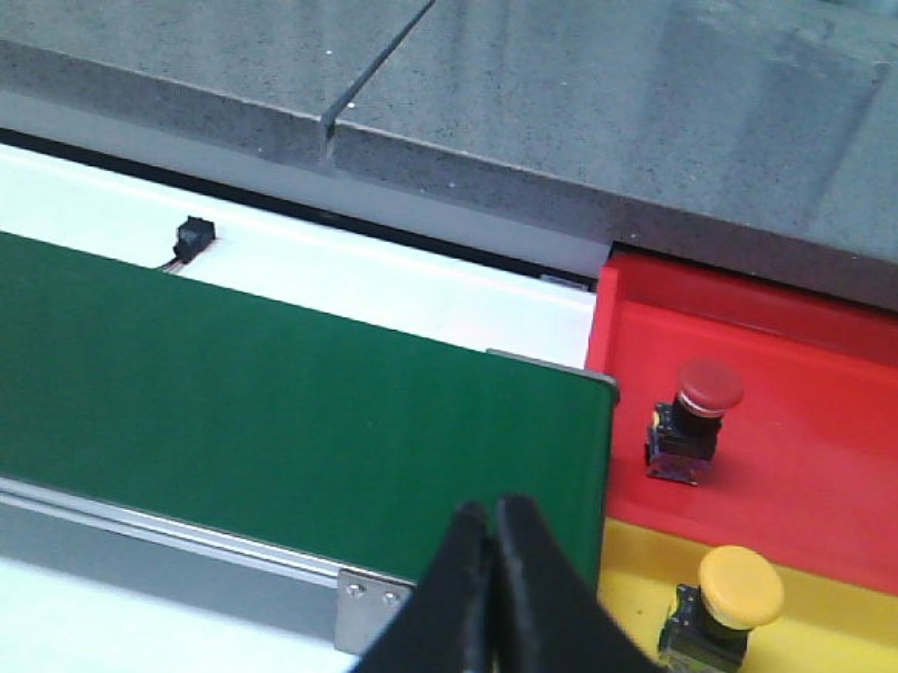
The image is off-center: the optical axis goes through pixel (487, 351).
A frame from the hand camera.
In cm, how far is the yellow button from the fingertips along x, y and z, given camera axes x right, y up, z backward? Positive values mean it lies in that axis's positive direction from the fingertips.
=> [10.9, -7.1, -22.0]
